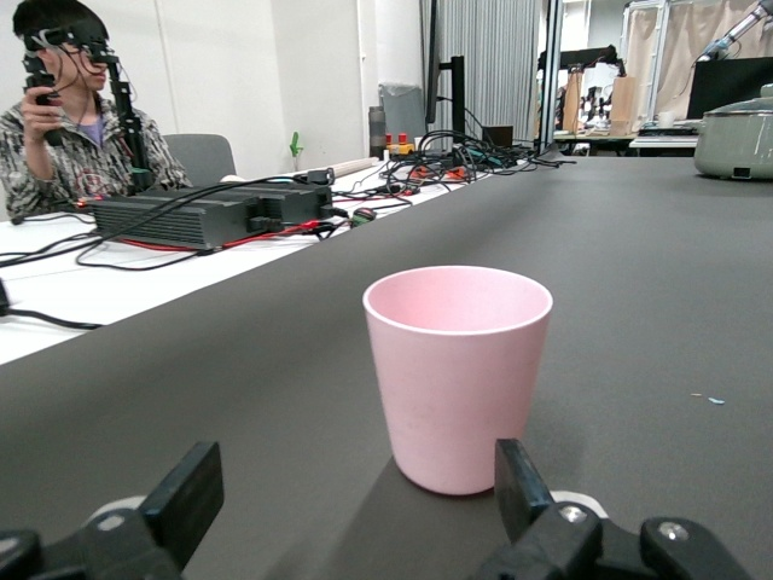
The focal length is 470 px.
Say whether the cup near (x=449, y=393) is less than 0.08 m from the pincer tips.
yes
